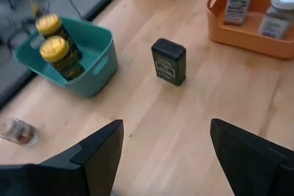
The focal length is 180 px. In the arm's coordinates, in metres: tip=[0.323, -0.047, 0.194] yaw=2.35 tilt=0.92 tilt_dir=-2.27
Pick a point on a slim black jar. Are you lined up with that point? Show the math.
Slim black jar: at (168, 61)
Spot straight below the gripper: (171, 178)
Offset right in the image ≈ 0.009 m
Offset up in the image ≈ 0.180 m
Image right, in the arm's axes = (cos(yaw), sin(yaw)) = (cos(2.35), sin(2.35)) = (-0.703, 0.711)
Image up, in the arm's axes = (-sin(yaw), cos(yaw)) = (-0.711, -0.703)
Move = offset right · image right + offset up · image up = 0.009 · (-0.703, 0.711) + 0.180 · (-0.711, -0.703) = (-0.134, -0.120) m
New position = tip + move = (0.323, -0.047) + (-0.134, -0.120) = (0.189, -0.167) m
Length of the move = √((-0.134)² + (-0.120)²) = 0.180 m
Lined up (within 0.02 m)? 0.180 ≥ 0.02, so no
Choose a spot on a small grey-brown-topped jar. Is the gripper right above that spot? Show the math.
Small grey-brown-topped jar: at (18, 132)
Spot straight below the gripper: (171, 178)
Offset right in the image ≈ -0.267 m
Offset up in the image ≈ 0.077 m
Image right, in the arm's axes = (cos(yaw), sin(yaw)) = (cos(2.35), sin(2.35)) = (-0.703, 0.711)
Image up, in the arm's axes = (-sin(yaw), cos(yaw)) = (-0.711, -0.703)
Move = offset right · image right + offset up · image up = -0.267 · (-0.703, 0.711) + 0.077 · (-0.711, -0.703) = (0.133, -0.244) m
New position = tip + move = (0.323, -0.047) + (0.133, -0.244) = (0.456, -0.291) m
Length of the move = √(0.133² + (-0.244)²) = 0.278 m
Lined up (within 0.02 m)? 0.278 ≥ 0.02, so no
